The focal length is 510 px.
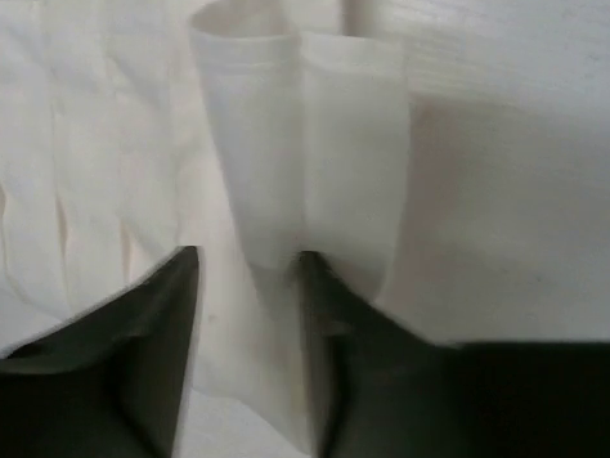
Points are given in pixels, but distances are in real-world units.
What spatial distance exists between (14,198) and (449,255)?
227 mm

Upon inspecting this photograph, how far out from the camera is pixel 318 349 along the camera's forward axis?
0.10 m

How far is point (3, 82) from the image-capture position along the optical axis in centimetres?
23.9

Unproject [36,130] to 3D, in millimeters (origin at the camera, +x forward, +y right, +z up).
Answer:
(242, -135, 49)

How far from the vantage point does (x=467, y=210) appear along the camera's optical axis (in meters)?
0.19

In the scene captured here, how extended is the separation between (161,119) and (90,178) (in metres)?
0.06

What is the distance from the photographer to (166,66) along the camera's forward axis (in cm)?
19.8

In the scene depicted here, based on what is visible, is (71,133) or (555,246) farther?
(71,133)

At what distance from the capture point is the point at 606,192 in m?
0.17

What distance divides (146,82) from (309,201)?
10.6 cm

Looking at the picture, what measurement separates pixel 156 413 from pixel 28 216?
0.704 ft

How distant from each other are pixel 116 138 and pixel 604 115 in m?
0.19

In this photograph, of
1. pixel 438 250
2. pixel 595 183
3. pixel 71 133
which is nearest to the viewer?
pixel 595 183

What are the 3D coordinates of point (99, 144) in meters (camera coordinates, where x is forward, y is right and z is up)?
(0.228, -0.096, 0.039)

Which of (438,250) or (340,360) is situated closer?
(340,360)

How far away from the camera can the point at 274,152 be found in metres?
0.14

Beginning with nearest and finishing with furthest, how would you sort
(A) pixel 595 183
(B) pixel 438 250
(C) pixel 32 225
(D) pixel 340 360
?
(D) pixel 340 360
(A) pixel 595 183
(B) pixel 438 250
(C) pixel 32 225

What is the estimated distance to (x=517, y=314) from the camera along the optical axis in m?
0.19

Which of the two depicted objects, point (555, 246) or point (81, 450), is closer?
point (81, 450)

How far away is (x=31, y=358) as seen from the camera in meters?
0.07

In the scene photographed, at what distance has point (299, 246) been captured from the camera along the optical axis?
14.7 cm

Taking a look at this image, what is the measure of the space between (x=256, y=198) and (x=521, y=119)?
0.307ft

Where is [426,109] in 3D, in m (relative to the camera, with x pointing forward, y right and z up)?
(0.178, 0.042, 0.042)
